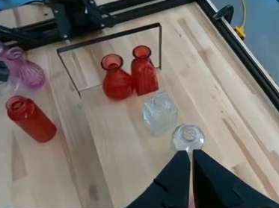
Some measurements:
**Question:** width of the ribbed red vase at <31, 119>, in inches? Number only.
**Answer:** 2.0

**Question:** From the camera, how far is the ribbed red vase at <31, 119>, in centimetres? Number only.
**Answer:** 46.1

